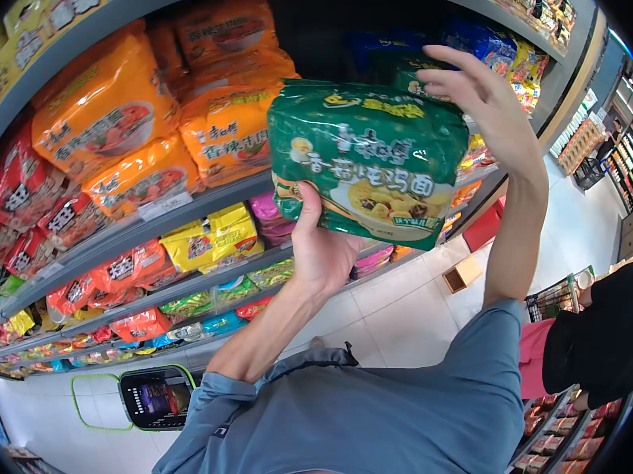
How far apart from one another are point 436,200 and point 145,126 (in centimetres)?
35.4

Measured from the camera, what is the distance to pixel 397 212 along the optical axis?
227mm

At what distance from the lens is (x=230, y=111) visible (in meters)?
0.294

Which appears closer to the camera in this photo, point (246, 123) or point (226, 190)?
point (246, 123)

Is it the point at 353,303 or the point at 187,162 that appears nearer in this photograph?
the point at 187,162

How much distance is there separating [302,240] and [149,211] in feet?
0.966

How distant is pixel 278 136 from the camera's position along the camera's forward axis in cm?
22.1

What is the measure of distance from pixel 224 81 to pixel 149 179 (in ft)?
0.678

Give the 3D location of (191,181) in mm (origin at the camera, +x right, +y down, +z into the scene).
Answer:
(-204, -91, 353)

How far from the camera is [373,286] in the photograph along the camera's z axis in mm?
1569

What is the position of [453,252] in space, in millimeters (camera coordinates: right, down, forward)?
(1106, 131, 1725)

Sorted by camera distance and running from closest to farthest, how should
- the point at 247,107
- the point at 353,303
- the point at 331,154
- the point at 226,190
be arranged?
the point at 331,154, the point at 247,107, the point at 226,190, the point at 353,303

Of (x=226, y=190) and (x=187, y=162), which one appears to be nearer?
(x=187, y=162)

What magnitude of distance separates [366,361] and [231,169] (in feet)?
4.762

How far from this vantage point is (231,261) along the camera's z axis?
62.4 cm

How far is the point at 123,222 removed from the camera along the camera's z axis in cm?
33.3

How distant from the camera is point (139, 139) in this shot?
9.66 inches

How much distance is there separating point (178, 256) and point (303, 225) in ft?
1.052

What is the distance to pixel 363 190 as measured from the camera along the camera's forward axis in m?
0.226

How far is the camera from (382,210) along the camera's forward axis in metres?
0.233

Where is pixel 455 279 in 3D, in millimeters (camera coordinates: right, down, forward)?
(1078, 329, 1629)

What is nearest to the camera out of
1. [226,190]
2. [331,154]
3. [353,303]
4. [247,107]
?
[331,154]

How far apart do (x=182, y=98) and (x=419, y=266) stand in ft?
5.596
